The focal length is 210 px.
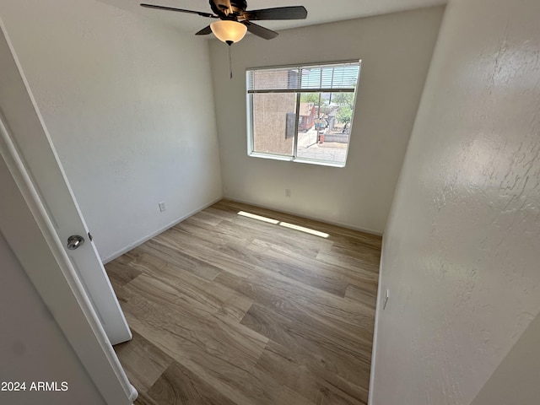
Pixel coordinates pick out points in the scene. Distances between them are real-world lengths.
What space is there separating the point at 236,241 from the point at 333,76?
2.29 m

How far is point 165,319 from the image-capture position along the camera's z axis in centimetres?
171

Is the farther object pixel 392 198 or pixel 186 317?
pixel 392 198

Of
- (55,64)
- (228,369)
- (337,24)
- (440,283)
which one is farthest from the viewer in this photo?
(337,24)

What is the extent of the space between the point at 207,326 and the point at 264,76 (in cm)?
291

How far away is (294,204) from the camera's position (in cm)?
325

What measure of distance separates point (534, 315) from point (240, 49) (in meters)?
3.33

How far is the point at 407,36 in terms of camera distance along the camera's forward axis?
2.01 meters

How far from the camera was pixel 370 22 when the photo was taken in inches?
82.3

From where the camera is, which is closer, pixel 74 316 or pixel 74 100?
pixel 74 316

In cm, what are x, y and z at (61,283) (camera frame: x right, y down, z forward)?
(-63, 24, 64)

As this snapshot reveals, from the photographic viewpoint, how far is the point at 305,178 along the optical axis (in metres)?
3.01

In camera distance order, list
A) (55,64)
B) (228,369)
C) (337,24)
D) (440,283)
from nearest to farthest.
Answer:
(440,283) < (228,369) < (55,64) < (337,24)

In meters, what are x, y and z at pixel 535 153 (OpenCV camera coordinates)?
(0.44, -0.08, 0.35)

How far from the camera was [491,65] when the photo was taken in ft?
2.00

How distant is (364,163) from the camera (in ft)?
8.47

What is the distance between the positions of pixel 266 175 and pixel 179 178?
126 cm

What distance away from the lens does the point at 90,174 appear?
204cm

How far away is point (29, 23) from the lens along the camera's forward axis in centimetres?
152

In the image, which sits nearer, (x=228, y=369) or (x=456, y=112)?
(x=456, y=112)

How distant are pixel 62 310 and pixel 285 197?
9.17 feet

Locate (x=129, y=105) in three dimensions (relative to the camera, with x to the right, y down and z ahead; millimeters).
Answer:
(-1474, -1022, 2213)

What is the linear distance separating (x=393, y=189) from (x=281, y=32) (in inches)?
89.2
